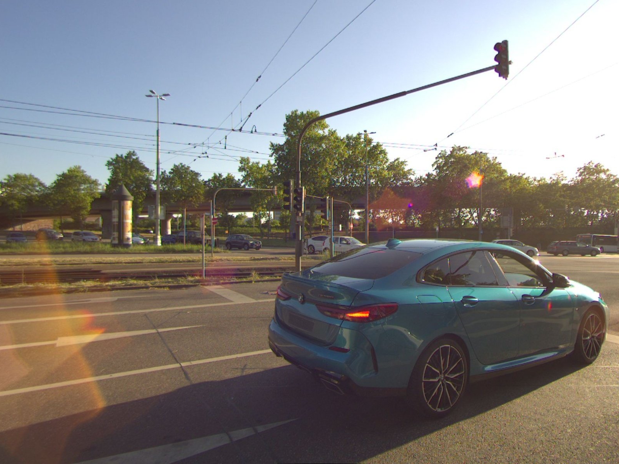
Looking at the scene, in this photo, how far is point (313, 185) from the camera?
172 ft

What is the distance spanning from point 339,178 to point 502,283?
56.2 m

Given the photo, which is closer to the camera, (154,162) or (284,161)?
(154,162)

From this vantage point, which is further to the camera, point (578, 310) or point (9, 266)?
point (9, 266)

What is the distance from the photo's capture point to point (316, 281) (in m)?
3.15

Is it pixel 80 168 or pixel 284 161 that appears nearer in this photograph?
pixel 284 161

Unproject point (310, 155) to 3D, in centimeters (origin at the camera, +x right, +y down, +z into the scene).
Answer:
(15, -900, 4671)

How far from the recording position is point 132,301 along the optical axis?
8199 millimetres

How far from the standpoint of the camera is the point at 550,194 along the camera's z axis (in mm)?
69770

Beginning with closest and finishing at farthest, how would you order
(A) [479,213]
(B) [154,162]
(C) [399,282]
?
(C) [399,282] < (B) [154,162] < (A) [479,213]

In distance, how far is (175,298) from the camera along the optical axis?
28.3 feet

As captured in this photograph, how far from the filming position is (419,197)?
244 ft

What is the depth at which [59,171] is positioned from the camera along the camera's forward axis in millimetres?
75369

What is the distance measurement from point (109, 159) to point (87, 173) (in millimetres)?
13548

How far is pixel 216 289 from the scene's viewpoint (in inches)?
397

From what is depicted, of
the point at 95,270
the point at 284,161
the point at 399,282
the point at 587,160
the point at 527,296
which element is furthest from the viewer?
the point at 587,160

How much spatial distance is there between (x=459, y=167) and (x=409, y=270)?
68.1 m

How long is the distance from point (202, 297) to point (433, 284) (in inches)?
262

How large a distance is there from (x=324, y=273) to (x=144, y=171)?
8359 centimetres

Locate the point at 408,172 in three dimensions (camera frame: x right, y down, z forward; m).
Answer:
(20.34, -11.63, 77.28)

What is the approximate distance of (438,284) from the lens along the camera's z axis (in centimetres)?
330

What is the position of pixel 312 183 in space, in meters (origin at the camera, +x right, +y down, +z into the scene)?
(0.41, -6.24, 51.18)

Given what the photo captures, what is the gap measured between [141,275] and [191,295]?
5.32 m
